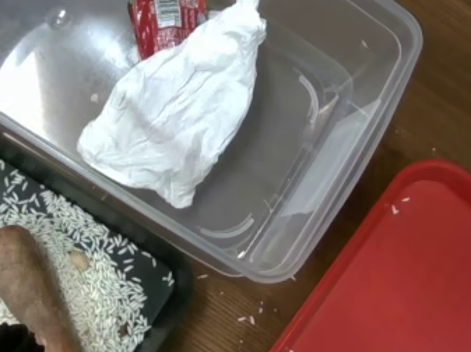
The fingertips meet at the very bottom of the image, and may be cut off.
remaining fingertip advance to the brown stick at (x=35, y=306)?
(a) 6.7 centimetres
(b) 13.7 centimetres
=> b
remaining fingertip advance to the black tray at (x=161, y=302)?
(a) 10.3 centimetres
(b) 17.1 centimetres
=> b
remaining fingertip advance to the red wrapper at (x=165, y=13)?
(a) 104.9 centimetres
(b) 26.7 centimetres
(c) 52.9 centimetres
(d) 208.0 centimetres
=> b
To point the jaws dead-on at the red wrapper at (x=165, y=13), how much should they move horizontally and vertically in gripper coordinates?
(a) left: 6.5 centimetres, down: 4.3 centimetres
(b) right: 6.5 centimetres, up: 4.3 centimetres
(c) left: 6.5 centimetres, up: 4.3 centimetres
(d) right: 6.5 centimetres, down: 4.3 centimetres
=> c
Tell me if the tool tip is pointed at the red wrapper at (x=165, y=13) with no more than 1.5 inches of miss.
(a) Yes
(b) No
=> b
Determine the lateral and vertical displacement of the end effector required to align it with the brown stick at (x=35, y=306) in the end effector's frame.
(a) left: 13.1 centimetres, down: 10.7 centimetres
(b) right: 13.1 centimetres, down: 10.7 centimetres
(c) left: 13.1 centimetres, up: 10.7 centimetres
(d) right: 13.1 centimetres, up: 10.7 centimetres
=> a
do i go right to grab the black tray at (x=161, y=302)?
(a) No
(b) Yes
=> a
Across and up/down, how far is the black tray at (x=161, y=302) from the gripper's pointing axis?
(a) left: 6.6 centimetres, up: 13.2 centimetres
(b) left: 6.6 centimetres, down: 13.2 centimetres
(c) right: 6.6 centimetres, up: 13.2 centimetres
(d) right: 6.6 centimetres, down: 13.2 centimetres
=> b
